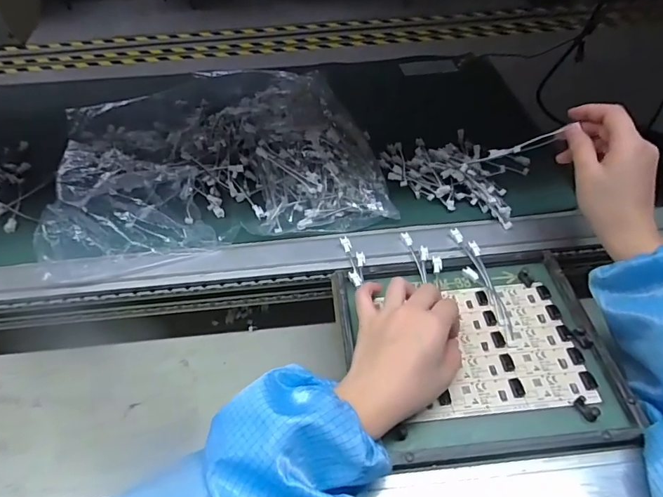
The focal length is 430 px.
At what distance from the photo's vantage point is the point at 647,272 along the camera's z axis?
0.340 meters

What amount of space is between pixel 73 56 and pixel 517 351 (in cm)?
91.8

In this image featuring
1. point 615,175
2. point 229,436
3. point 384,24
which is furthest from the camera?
point 384,24

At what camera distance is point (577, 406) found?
364mm

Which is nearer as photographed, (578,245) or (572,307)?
(572,307)

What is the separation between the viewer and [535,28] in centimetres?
198.8

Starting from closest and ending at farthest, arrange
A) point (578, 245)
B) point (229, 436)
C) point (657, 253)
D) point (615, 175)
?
point (229, 436), point (657, 253), point (615, 175), point (578, 245)

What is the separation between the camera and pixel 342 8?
2571mm

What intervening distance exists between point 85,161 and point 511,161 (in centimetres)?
56.8

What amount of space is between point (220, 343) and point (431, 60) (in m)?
0.604

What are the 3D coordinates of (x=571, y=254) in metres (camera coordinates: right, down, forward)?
(0.268, 0.007, 0.480)

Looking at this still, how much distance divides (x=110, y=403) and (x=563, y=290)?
1.679ft

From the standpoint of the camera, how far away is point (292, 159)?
0.526 meters

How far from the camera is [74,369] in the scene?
1.720 feet

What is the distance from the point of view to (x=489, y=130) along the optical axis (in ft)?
1.964

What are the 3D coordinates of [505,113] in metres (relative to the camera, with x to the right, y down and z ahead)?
(0.253, -0.197, 0.626)

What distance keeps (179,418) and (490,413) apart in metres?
0.327

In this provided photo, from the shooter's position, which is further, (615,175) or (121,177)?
(121,177)

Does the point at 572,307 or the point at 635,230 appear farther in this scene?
the point at 572,307

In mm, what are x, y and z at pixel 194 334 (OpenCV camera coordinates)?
(-176, 110, 551)

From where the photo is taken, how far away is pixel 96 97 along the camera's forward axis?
0.707 m

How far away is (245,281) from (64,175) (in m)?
0.280

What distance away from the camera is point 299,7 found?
256.8cm
